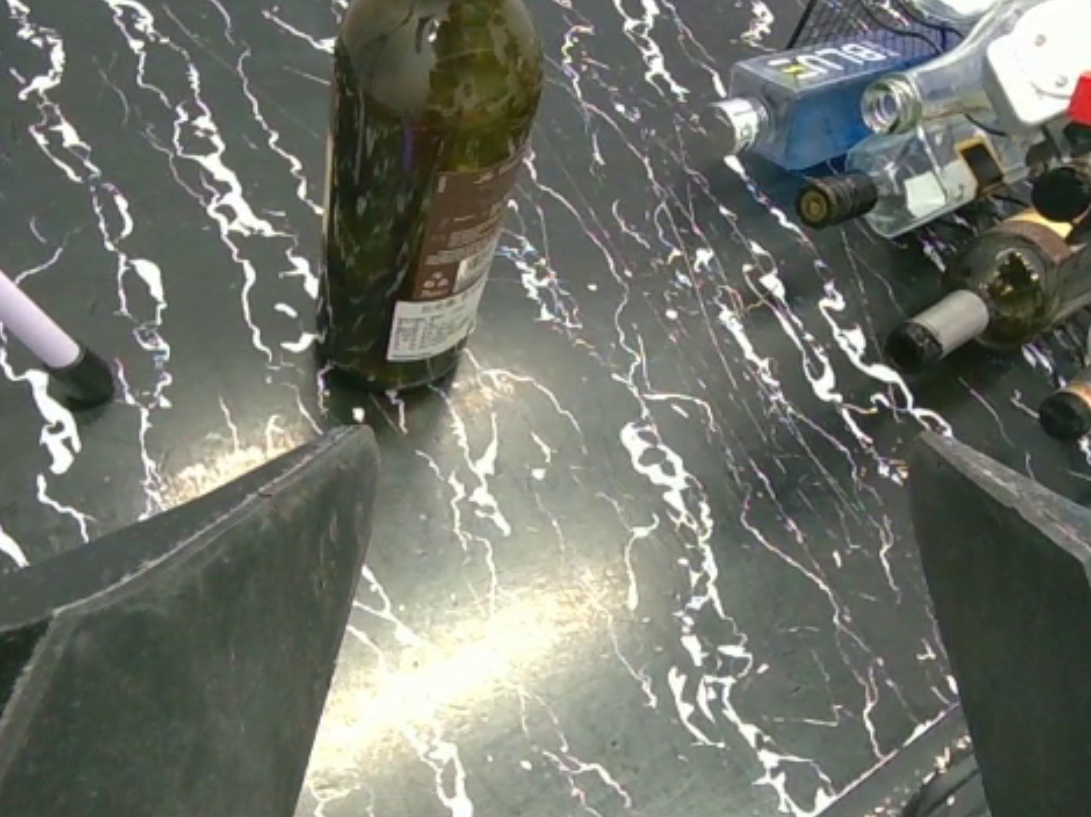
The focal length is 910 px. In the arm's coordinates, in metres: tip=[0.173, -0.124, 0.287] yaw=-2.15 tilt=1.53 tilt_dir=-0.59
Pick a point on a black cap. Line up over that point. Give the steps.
Black cap: pixel (834, 200)
Spot straight below the gripper: (409, 786)
Gap right in the picture ≈ 0.183 m
Gap up in the picture ≈ 0.314 m
Picture right, in the arm's axes = (cos(yaw), sin(yaw)) = (cos(-2.15), sin(-2.15)) = (-0.547, -0.837)
Picture up, in the arm's axes = (-sin(yaw), cos(yaw)) = (0.837, -0.547)
Move = gap right × picture right + gap up × picture up = 0.183 × (-0.547, -0.837) + 0.314 × (0.837, -0.547) = (0.163, -0.325) m
Goal = tip + move = (0.173, -0.124) + (0.163, -0.325) = (0.336, -0.449) m
Distance to move = √(0.163² + (-0.325)²) = 0.364 m
Lined up to begin with (within 0.02 m)? 0.364 ≥ 0.02, so no
